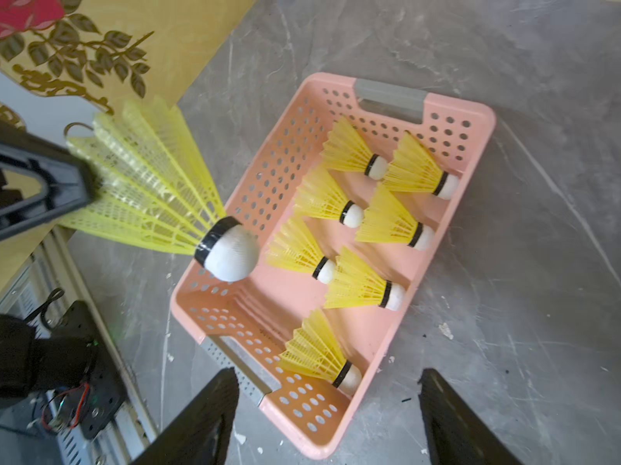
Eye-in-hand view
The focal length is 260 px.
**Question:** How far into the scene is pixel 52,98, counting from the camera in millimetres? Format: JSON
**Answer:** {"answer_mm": 481}

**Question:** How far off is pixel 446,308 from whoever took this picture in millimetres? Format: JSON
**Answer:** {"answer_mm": 255}

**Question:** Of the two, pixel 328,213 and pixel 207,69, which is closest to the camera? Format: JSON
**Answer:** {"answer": "pixel 328,213"}

